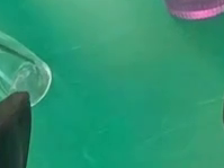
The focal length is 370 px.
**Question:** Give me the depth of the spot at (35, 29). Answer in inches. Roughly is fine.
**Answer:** Around 18 in

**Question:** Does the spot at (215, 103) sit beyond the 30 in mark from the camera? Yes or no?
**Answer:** No

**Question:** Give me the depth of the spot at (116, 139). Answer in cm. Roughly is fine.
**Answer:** Around 34 cm

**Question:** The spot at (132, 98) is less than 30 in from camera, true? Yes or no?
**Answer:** Yes

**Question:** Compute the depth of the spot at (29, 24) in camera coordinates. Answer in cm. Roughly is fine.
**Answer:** Around 46 cm

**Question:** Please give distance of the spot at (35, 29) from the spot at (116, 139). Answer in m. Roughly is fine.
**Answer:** Around 0.19 m

